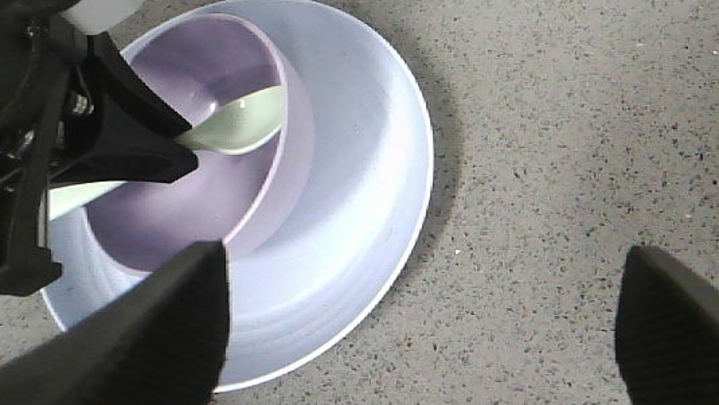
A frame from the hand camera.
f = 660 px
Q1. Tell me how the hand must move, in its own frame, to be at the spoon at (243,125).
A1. 3.7 inches to the left / 2.1 inches down / 8.8 inches forward

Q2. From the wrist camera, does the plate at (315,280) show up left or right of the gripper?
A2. Left

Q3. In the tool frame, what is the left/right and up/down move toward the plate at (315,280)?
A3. 2.3 inches to the left / 5.1 inches down

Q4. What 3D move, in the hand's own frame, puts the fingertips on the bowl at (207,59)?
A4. 4.9 inches to the left / 1.2 inches down / 10.6 inches forward

